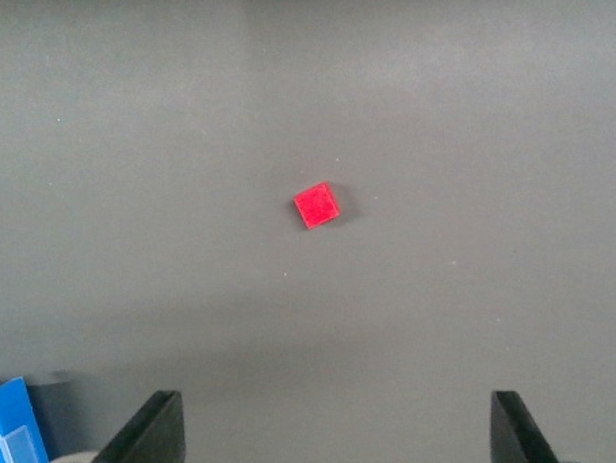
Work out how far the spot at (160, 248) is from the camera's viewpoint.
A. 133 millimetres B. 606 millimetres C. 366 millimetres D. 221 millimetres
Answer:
B
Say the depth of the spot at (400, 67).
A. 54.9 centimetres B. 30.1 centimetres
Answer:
A
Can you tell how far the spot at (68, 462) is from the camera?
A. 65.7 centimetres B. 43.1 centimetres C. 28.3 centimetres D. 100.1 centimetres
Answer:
A
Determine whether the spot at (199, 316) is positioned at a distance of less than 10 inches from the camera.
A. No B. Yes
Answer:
A
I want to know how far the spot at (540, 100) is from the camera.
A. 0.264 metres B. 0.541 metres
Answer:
B
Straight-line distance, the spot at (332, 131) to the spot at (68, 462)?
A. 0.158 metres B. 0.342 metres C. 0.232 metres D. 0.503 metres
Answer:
D
